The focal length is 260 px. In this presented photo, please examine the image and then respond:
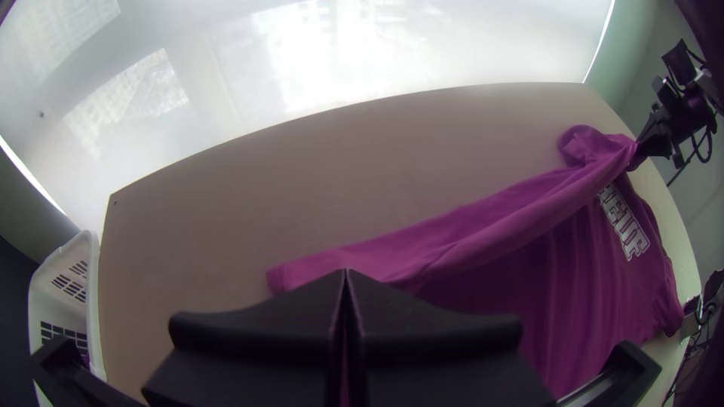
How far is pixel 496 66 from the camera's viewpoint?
0.508m

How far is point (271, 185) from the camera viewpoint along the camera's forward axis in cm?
29.5

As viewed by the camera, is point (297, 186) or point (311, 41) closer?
point (297, 186)

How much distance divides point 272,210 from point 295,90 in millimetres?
284

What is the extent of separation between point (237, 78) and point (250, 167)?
0.209 m

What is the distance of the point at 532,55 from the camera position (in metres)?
0.487

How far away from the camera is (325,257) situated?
9.51 inches

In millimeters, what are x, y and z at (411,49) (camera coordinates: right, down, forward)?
(135, -320, 439)

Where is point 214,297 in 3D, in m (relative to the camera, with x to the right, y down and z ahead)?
(-0.130, 0.089, 0.228)

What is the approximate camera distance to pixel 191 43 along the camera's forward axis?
12.04 inches

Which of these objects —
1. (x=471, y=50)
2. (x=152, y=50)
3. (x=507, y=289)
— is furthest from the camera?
(x=471, y=50)

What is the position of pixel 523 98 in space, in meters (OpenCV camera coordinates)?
(0.341, -0.210, 0.376)

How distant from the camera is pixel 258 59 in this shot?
37.8 centimetres

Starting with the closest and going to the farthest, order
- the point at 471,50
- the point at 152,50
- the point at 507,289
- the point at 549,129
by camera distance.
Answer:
1. the point at 507,289
2. the point at 152,50
3. the point at 549,129
4. the point at 471,50

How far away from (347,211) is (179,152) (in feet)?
1.361

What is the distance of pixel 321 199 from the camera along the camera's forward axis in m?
0.280

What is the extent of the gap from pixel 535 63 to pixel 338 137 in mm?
672

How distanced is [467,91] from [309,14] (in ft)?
0.976

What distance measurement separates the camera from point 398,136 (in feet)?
1.062

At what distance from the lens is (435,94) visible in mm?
374

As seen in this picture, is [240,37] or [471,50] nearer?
[240,37]

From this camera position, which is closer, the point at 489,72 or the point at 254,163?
the point at 254,163

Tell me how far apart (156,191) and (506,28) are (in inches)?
30.86
